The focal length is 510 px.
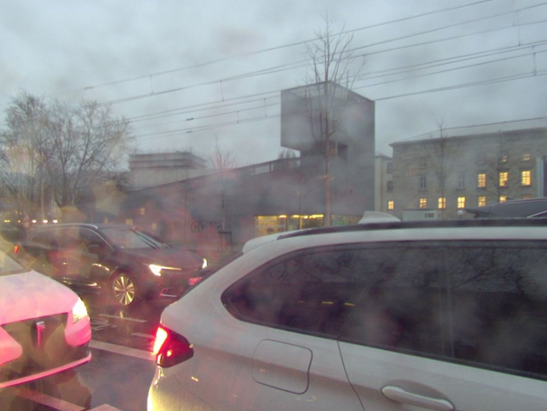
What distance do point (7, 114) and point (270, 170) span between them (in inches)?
1883

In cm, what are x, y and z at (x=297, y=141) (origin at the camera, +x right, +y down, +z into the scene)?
(193, -535, 4547)

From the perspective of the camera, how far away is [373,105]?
170 ft

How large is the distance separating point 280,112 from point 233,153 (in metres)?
21.4

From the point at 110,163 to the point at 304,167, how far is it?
4186 cm

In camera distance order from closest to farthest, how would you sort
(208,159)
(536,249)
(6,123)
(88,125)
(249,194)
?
(536,249) < (208,159) < (249,194) < (6,123) < (88,125)

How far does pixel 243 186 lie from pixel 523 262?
4664 centimetres

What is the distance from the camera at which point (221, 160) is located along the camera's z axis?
85.5 feet

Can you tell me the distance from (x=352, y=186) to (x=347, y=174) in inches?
48.9

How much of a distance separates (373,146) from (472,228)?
50744mm

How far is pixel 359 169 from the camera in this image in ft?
160

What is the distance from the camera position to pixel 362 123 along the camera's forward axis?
4964 centimetres

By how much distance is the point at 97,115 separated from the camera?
76235 mm

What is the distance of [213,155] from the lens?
25.7 m

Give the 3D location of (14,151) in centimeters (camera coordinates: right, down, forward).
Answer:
(-3285, -674, 6084)

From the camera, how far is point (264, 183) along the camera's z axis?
154 feet

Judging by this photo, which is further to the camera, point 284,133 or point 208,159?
point 284,133

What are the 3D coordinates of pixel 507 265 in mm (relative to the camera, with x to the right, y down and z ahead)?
(785, 199, 1924)

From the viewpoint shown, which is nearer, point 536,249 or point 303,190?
point 536,249

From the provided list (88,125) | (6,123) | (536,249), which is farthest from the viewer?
(88,125)

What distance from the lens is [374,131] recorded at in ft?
170

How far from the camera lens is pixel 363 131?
49.7 m

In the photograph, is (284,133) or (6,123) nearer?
(284,133)
